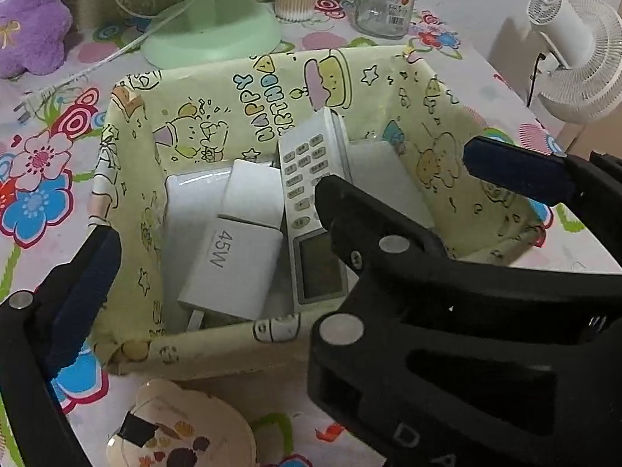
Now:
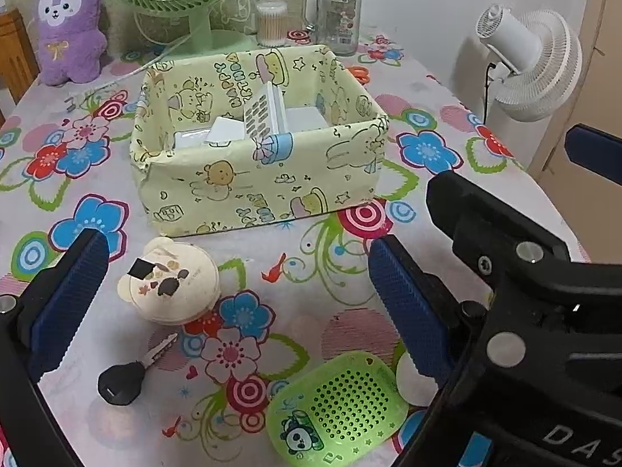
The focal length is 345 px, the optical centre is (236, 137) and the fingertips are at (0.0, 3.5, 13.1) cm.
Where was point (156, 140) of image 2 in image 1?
[135, 233]
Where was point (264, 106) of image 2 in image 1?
[320, 152]
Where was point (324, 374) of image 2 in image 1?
out of view
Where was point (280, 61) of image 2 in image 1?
[342, 71]
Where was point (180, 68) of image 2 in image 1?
[174, 84]
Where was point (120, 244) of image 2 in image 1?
[100, 376]
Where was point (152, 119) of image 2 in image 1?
[126, 201]
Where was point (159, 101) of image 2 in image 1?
[138, 142]
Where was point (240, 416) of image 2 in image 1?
out of view
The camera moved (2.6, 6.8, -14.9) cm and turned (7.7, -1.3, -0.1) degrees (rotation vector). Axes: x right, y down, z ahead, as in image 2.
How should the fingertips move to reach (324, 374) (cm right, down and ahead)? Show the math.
In image 1: out of view, so can't triangulate
Depth by eye ≈ 18.1 cm
Right of the camera ≈ 5.7 cm
Down from the camera ≈ 15.4 cm
From the fingertips = (right, down, depth) − fingertips = (5.7, 15.4, 18.1) − (0.0, 3.5, 13.1) = (5.7, 11.9, 5.0) cm
Between the fingers? no
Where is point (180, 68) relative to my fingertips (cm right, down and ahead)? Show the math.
In image 1: (174, 84)
Lens distortion: small
Corrected for the turn = (174, 84) rotated by (-7.7, 1.3, 0.1) degrees = (183, 131)
Disparity in y = 131 − 68 = 63 px
Pixels from centre = 131 − 137 = -6 px
Depth = (focal length × move down − pixels from centre × move ahead) ÷ disparity = (345 × 6.8 − (-6) × (-14.9)) ÷ 63 = (2346 − 89.4) ÷ 63 = 2256.6 ÷ 63 = 35.8 cm
Right of the camera ≈ -5.9 cm
Down from the camera ≈ -7.4 cm
From the fingertips = (right, down, depth) − fingertips = (-5.9, -7.4, 35.8) − (0.0, 3.5, 13.1) = (-5.9, -10.9, 22.7) cm
Between the fingers? no
